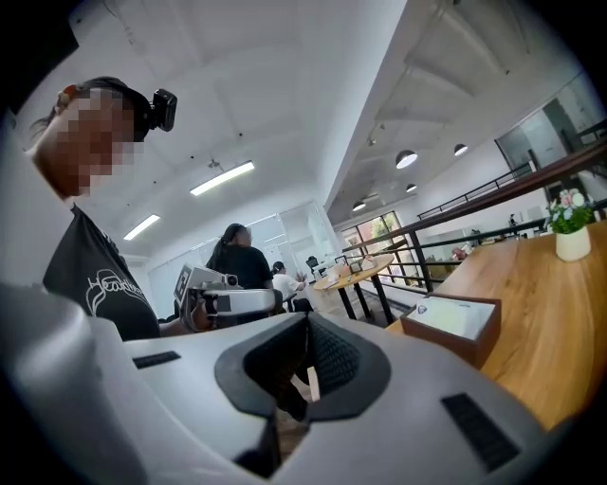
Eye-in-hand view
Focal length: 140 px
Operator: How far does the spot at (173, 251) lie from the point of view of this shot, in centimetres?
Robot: Depth: 338.4 centimetres.
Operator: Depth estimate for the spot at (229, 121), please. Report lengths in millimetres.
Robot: I'd estimate 2123 millimetres.
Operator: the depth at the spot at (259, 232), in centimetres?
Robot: The depth is 358.4 centimetres.
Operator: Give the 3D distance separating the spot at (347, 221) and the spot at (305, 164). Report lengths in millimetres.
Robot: Looks like 3388 millimetres.
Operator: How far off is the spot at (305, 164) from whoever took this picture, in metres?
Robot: The camera is 3.859 metres from the spot at (305, 164).
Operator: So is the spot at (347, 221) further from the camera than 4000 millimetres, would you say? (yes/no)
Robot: yes
